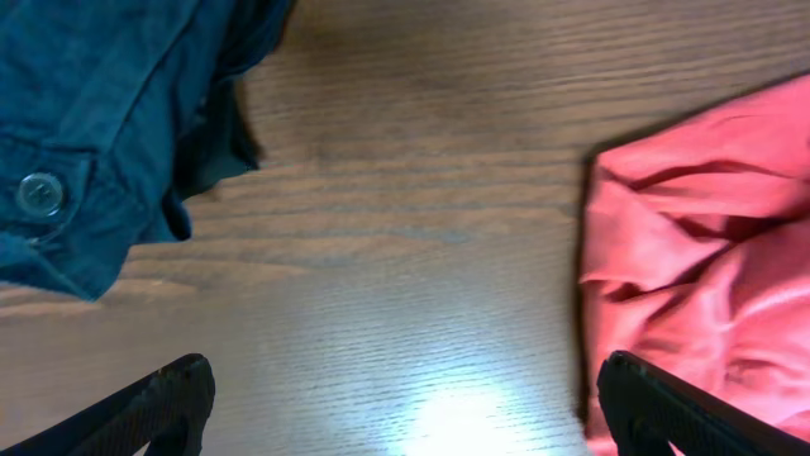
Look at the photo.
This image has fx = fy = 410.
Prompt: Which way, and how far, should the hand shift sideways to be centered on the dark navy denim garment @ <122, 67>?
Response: Left 11.1 cm

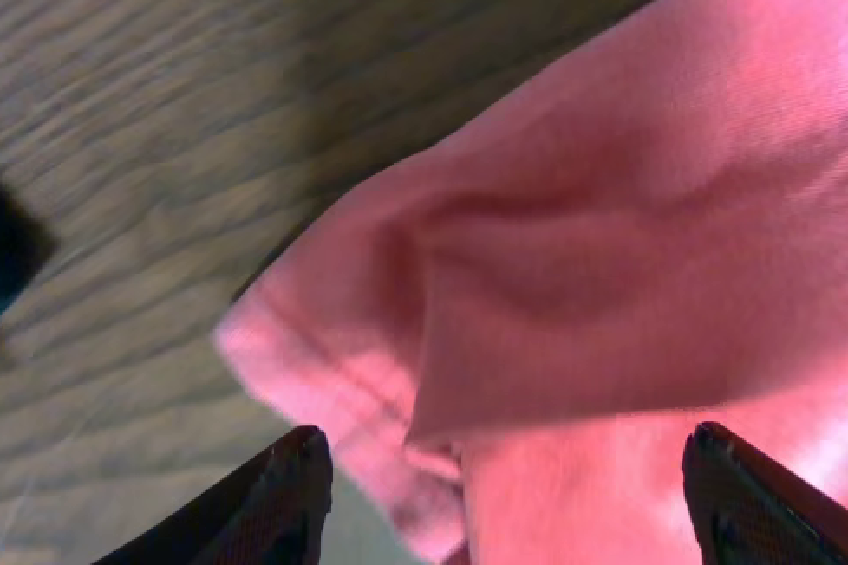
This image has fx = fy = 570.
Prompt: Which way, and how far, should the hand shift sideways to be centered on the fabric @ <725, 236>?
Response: Right 4.4 cm

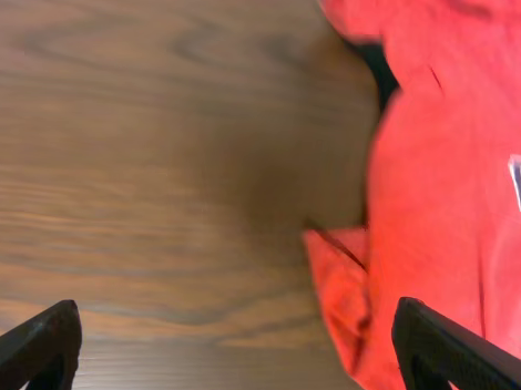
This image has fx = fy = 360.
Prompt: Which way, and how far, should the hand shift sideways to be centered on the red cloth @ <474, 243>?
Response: Right 18.4 cm

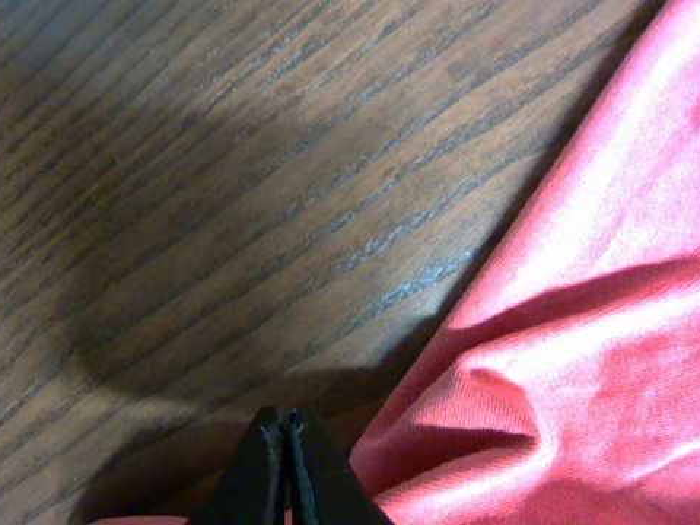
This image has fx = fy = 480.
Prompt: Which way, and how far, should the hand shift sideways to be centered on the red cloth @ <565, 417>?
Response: Right 7.1 cm

